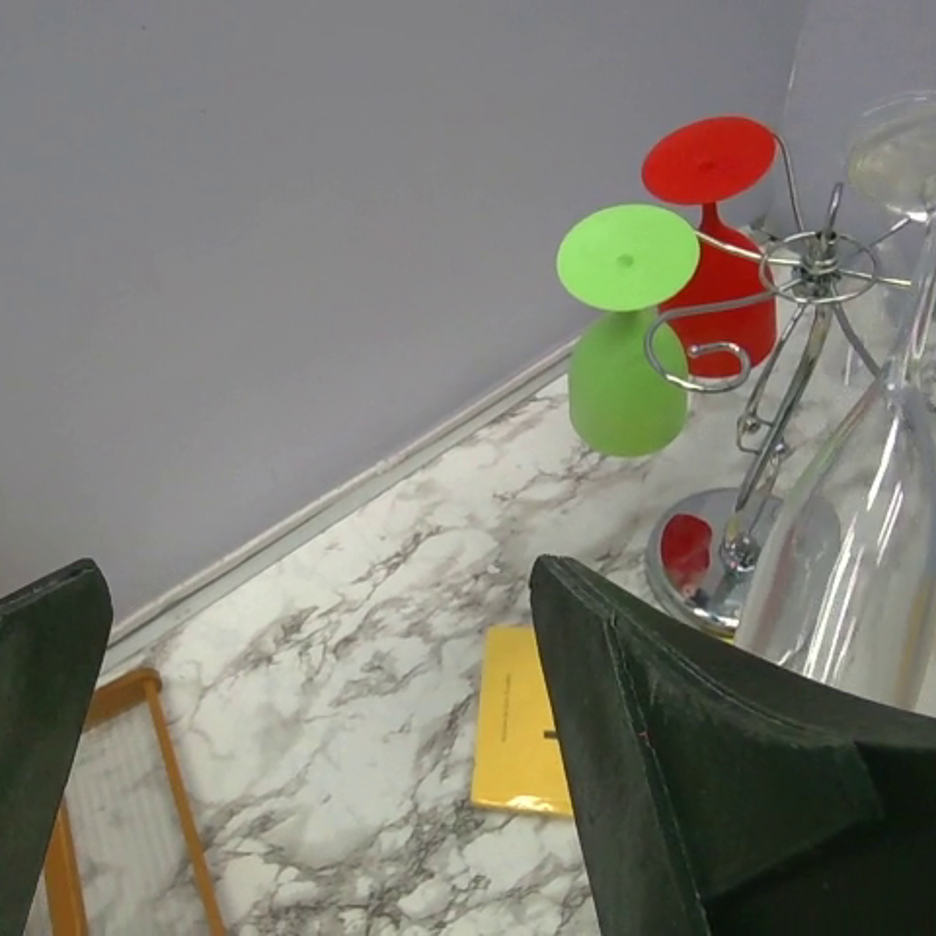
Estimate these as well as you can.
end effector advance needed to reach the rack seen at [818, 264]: 26cm
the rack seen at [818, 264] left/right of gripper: right
